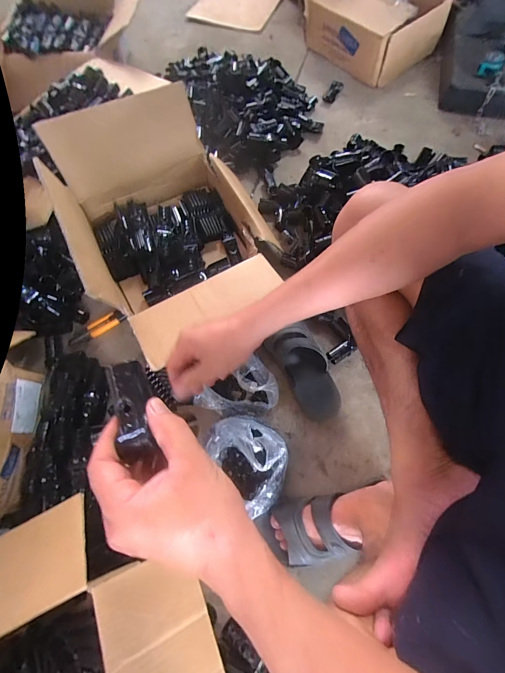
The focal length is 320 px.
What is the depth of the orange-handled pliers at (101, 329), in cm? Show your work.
Edge pixels: (68, 343), (124, 314)
Real size across the view ≈ 14.7 cm
Size in pixels = √((124 - 68)² + (343 - 314)²) = 63 px
Depth = focal length · real size / size in pixels = 320 · 14.7 / 63 = 74.7 cm
